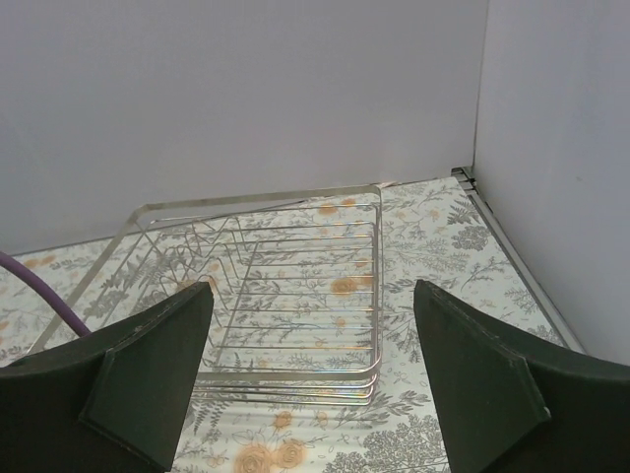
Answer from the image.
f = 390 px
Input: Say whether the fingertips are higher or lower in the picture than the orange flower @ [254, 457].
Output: higher
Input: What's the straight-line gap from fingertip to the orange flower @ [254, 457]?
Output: ~35 cm
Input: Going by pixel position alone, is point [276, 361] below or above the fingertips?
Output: below
